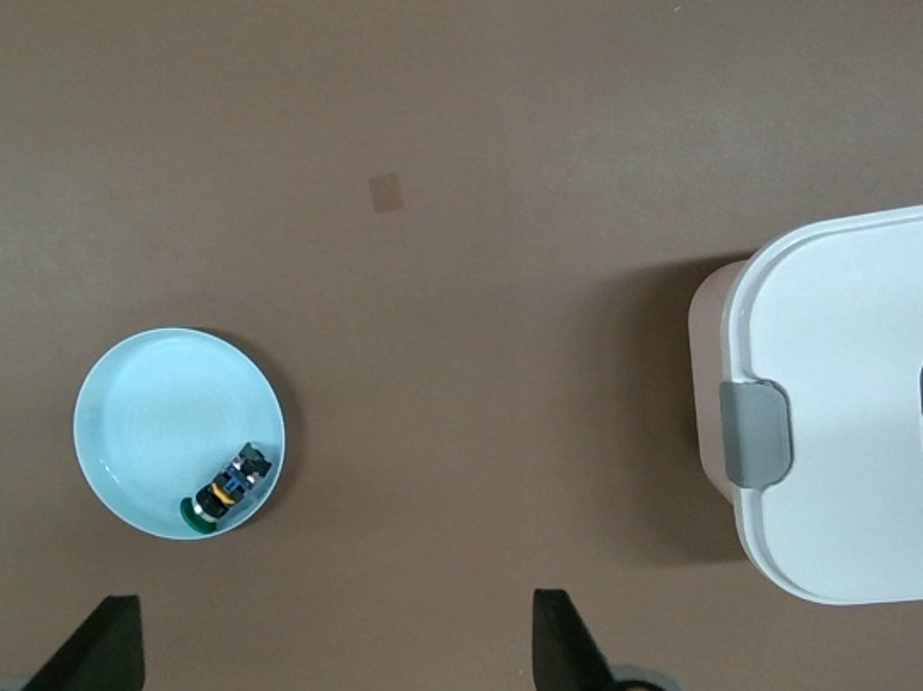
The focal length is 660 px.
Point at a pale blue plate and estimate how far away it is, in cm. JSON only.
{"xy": [171, 402], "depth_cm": 57.2}
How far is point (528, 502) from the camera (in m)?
0.561
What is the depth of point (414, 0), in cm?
51.8
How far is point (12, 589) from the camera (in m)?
0.608
